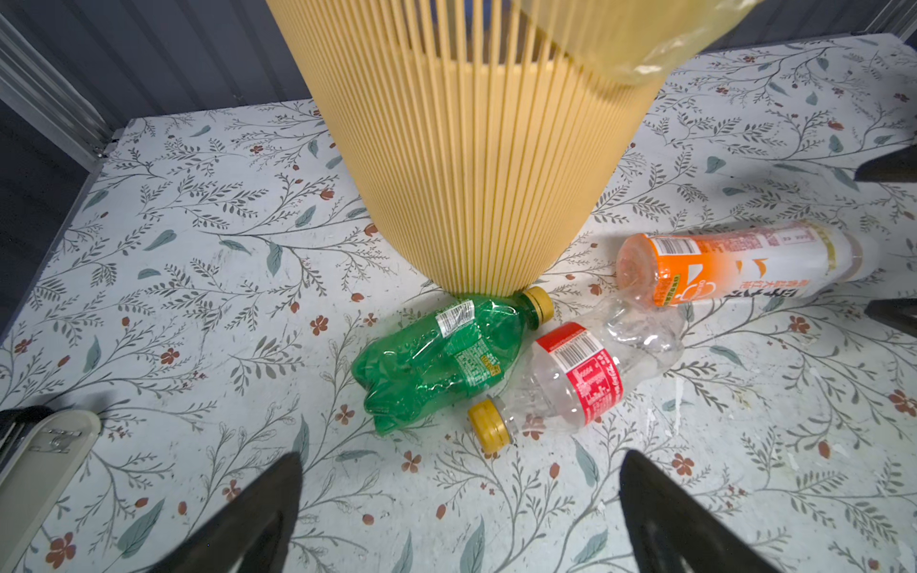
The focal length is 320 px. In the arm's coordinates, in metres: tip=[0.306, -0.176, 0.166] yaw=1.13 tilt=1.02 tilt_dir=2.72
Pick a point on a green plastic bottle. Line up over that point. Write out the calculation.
Green plastic bottle: at (441, 361)
Going straight down, the gripper lands at: (463, 489)
Offset right in the image ~ -0.014 m
Offset up in the image ~ 0.074 m
Image right, in the arm's axes = (cos(yaw), sin(yaw)) = (cos(1.13), sin(1.13)) = (0.427, 0.904)
Image up, in the arm's axes = (-sin(yaw), cos(yaw)) = (-0.904, 0.427)
Move = offset right * image right + offset up * image up = -0.014 * (0.427, 0.904) + 0.074 * (-0.904, 0.427) = (-0.073, 0.019) m
Target = tip + move = (0.306, -0.176) + (-0.073, 0.019) = (0.233, -0.157) m
Distance to move = sqrt((-0.073)**2 + 0.019**2) = 0.075 m
Already lined up (within 0.02 m)? 0.075 >= 0.02, so no
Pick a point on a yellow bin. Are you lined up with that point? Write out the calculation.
Yellow bin: at (482, 132)
Going straight down, the gripper lands at: (463, 489)
Offset right in the image ~ 0.012 m
Offset up in the image ~ 0.115 m
Image right, in the arm's axes = (cos(yaw), sin(yaw)) = (cos(1.13), sin(1.13)) = (0.427, 0.904)
Image up, in the arm's axes = (-sin(yaw), cos(yaw)) = (-0.904, 0.427)
Move = offset right * image right + offset up * image up = 0.012 * (0.427, 0.904) + 0.115 * (-0.904, 0.427) = (-0.099, 0.060) m
Target = tip + move = (0.306, -0.176) + (-0.099, 0.060) = (0.207, -0.116) m
Distance to move = sqrt((-0.099)**2 + 0.060**2) = 0.116 m
Lined up (within 0.02 m)? 0.116 >= 0.02, so no
